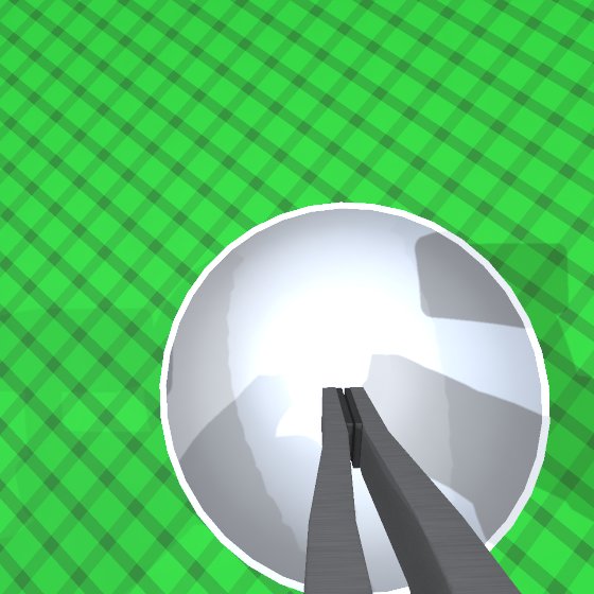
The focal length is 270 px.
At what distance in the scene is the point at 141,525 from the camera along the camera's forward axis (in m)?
0.17

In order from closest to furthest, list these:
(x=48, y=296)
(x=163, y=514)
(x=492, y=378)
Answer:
1. (x=492, y=378)
2. (x=163, y=514)
3. (x=48, y=296)

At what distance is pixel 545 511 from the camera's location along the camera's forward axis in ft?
0.52

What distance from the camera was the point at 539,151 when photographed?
18.2 cm

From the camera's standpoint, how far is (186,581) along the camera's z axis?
0.542 feet

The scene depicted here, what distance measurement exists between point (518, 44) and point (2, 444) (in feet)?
1.47

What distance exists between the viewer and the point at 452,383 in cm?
15.0

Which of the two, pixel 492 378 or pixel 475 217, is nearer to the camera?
pixel 492 378

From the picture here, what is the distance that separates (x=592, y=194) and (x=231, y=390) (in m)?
0.26

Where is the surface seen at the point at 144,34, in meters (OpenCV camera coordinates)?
(-0.118, -0.204, 0.213)

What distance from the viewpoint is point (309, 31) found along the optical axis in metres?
0.20

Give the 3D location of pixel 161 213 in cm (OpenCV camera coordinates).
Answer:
(-9.6, -5.9, 19.4)

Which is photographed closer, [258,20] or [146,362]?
[146,362]

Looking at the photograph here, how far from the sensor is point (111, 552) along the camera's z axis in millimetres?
170

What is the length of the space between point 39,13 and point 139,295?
9.92 inches

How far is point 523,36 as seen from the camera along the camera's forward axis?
0.630ft
